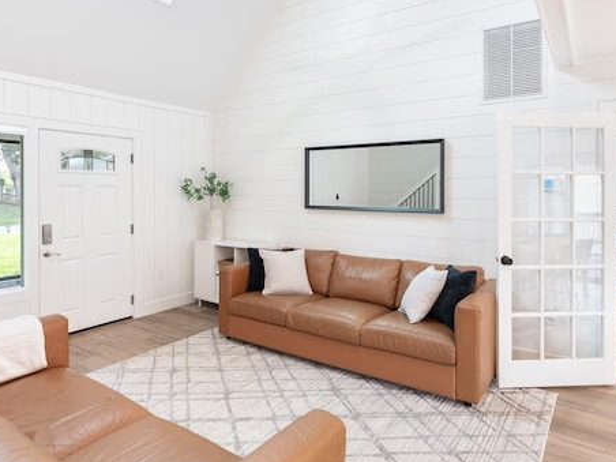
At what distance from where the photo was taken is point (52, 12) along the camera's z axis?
3647mm

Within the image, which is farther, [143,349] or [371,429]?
[143,349]

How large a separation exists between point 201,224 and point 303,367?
2.77 meters

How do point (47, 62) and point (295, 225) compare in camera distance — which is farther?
point (295, 225)

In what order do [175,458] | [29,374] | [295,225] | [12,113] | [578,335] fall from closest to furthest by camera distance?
1. [175,458]
2. [29,374]
3. [578,335]
4. [12,113]
5. [295,225]

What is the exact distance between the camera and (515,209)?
304cm

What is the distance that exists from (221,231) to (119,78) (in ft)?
6.50

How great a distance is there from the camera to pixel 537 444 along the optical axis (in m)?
2.36

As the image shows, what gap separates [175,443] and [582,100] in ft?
11.6

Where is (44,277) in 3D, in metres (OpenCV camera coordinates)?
(-2.43, 0.43, 4.21)

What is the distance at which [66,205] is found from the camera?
14.2ft

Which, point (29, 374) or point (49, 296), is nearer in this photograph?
point (29, 374)

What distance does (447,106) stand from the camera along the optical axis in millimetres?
3779

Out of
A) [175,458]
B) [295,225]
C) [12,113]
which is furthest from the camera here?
[295,225]

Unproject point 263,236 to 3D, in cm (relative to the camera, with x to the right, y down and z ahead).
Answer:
(-51, 6, 519)

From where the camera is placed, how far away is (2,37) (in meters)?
3.59

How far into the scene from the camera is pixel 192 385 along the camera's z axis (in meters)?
3.22

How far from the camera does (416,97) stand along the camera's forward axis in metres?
3.95

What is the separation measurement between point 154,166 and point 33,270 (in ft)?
5.26

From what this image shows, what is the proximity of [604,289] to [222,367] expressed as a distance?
288 cm

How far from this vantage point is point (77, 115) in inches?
170

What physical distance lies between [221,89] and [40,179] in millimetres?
2258

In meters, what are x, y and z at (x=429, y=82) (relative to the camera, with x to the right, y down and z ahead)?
(1.10, -1.33, 3.87)
